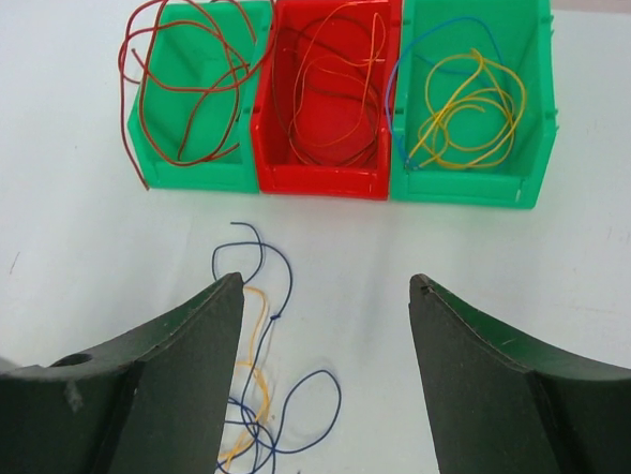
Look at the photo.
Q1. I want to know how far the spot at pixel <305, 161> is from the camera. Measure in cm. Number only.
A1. 41.8

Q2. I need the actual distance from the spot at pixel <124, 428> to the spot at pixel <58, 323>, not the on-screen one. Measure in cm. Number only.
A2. 44.0

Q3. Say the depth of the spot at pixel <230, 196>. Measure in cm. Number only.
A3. 43.4

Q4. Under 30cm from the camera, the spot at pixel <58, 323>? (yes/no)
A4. no

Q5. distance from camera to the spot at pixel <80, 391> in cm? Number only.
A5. 5.4

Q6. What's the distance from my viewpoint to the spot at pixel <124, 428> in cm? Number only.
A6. 6.5

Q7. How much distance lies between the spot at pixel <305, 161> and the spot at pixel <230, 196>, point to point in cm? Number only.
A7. 8.6

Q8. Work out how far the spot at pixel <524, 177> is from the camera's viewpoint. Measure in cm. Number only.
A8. 33.1

